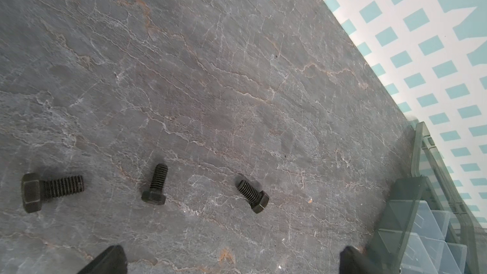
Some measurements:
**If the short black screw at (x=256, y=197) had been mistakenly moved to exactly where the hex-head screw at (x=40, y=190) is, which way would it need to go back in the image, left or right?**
right

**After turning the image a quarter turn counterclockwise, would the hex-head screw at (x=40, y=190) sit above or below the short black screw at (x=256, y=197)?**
below

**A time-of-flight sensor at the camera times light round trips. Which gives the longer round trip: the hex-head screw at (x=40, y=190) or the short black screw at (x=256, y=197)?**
the short black screw

